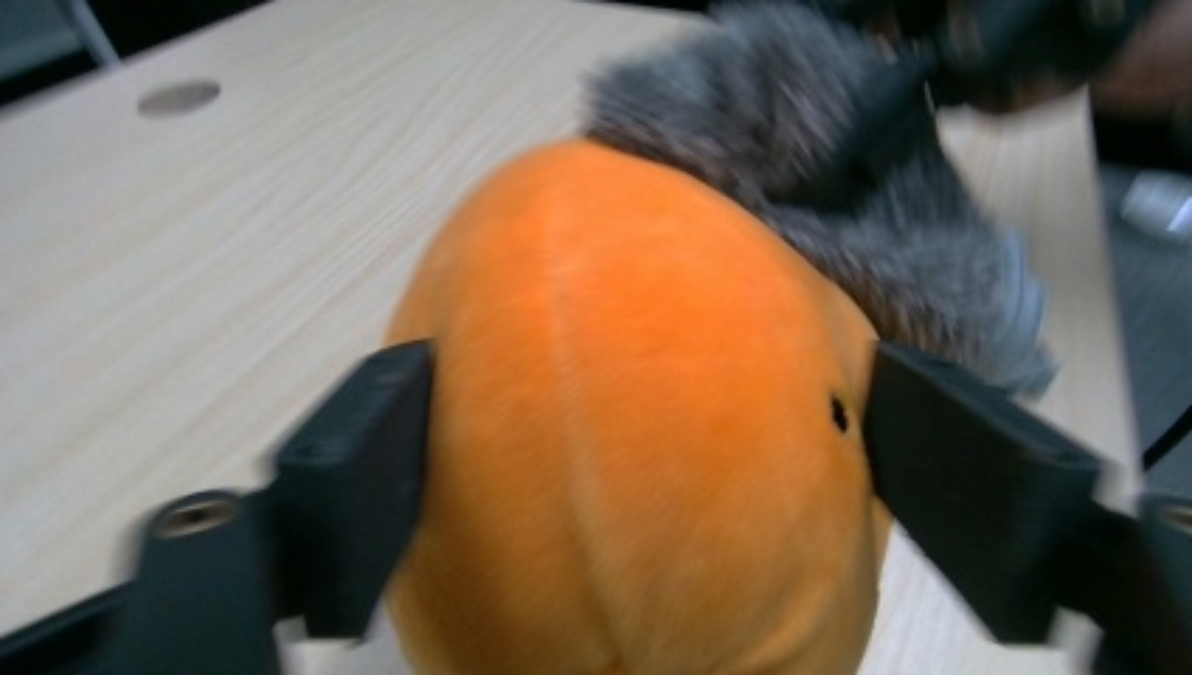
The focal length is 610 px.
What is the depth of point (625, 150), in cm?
12.2
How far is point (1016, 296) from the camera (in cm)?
12.8
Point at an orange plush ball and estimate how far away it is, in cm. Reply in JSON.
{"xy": [650, 535], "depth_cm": 7.3}
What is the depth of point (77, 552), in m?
0.18
